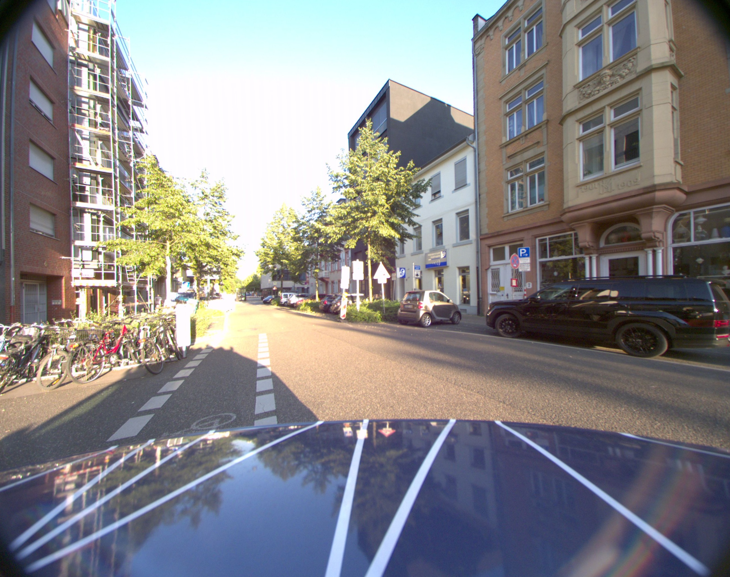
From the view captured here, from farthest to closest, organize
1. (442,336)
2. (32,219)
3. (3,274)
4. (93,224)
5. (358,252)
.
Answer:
1. (358,252)
2. (93,224)
3. (32,219)
4. (3,274)
5. (442,336)

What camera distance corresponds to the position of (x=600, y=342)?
234 inches

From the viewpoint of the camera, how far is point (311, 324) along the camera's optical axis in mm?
13067

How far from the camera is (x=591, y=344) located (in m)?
6.25

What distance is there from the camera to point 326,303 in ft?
62.4

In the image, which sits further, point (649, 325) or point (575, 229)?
point (575, 229)

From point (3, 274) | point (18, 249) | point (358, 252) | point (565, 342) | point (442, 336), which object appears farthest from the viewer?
point (358, 252)

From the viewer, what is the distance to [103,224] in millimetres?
14627

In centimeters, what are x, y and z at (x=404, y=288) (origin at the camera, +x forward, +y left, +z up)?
(2210, -326, 25)

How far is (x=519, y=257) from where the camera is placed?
1025 cm

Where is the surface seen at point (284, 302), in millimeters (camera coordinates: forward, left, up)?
(32776, 10473, -1362)

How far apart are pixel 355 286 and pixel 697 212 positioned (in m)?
24.1

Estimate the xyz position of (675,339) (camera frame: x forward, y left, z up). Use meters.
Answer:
(5.03, -6.06, -0.95)

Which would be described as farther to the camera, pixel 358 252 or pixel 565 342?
pixel 358 252

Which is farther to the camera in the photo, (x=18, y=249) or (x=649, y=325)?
(x=18, y=249)

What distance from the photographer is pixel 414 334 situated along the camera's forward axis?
30.7 feet

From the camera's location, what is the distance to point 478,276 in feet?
47.8

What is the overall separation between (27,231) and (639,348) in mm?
21028

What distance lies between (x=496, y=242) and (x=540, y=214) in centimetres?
241

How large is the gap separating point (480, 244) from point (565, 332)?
8.88m

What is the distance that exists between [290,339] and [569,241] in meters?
12.3

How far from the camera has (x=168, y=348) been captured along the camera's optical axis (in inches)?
228

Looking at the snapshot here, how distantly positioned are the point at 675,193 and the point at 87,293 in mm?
26929
